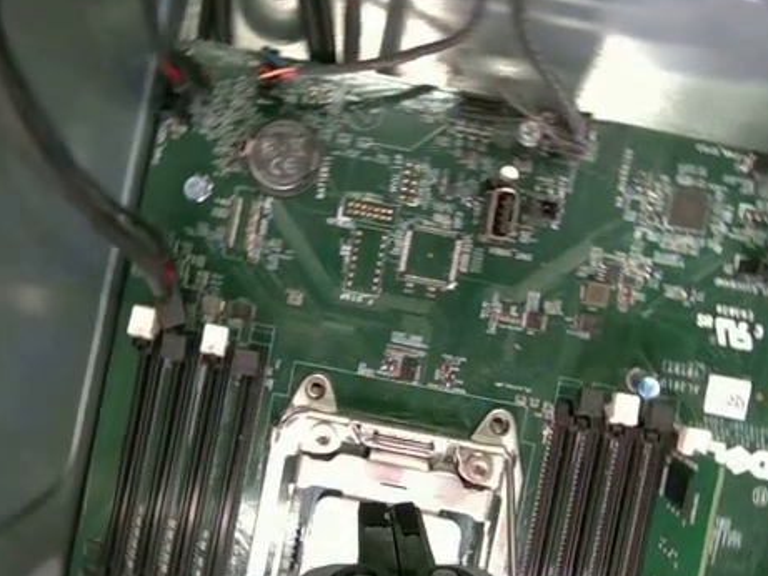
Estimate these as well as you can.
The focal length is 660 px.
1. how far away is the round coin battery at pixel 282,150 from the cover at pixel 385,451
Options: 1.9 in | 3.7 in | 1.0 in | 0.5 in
3.7 in
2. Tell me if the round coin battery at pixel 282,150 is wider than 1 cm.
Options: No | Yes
Yes
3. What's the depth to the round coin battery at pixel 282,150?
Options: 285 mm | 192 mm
192 mm
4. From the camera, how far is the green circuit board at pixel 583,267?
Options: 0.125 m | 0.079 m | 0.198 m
0.198 m
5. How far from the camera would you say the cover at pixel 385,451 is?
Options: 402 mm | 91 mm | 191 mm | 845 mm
191 mm
